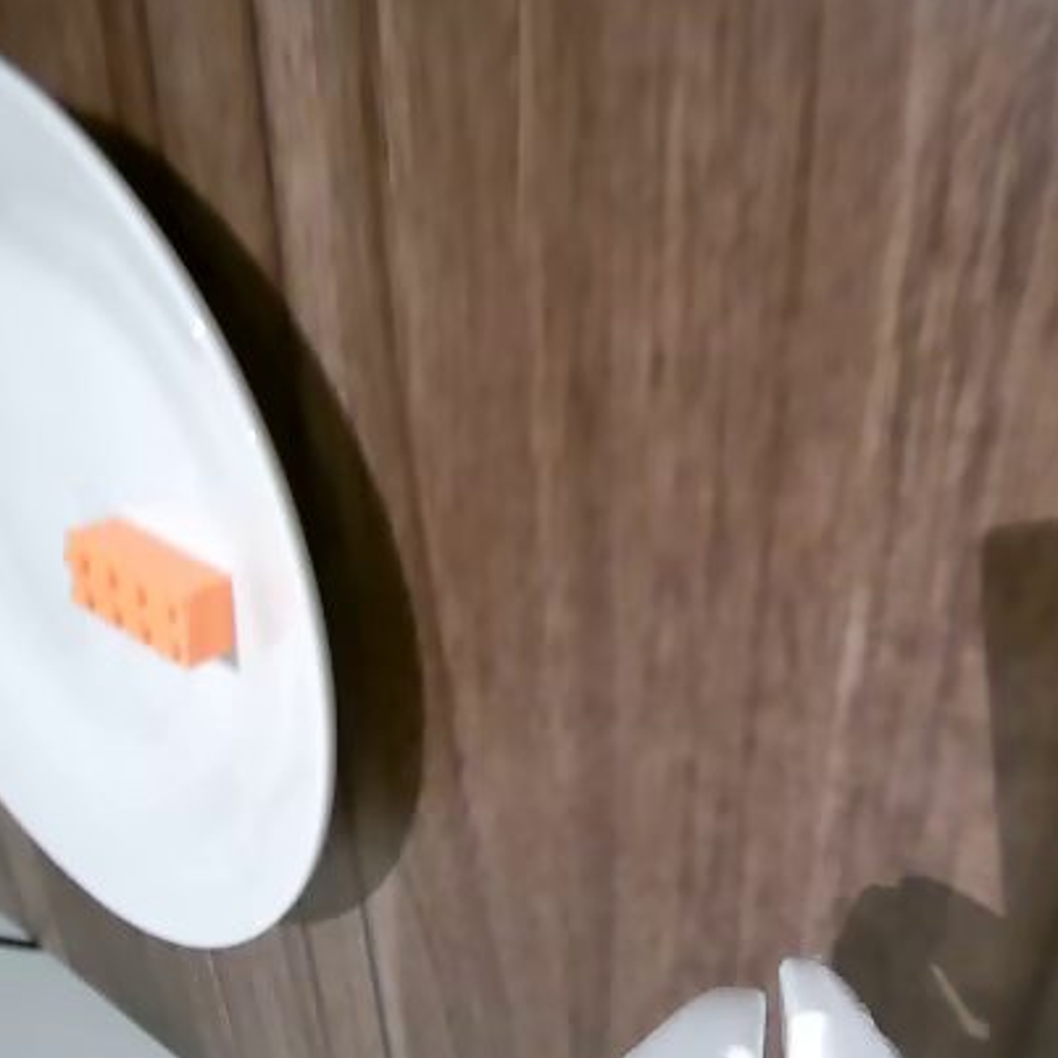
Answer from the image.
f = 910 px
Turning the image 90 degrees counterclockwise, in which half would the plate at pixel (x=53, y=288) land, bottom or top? bottom
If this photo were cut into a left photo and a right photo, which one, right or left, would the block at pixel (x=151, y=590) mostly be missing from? right
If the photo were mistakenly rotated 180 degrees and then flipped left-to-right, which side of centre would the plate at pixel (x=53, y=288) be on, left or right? left
